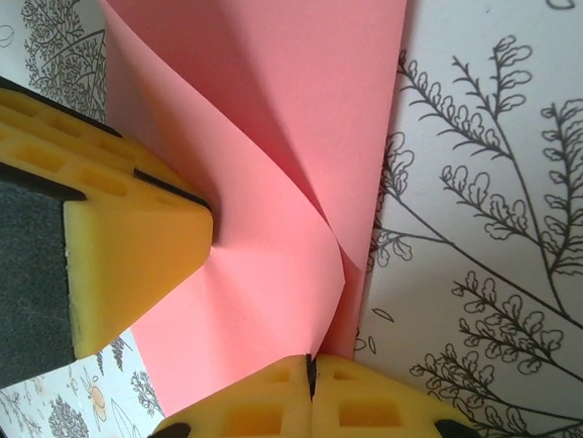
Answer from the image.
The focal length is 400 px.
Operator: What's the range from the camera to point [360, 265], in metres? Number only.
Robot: 0.081
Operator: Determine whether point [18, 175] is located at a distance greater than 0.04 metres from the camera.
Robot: yes
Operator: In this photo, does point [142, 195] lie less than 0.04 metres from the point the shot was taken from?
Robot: no
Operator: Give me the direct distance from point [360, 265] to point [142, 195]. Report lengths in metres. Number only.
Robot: 0.049
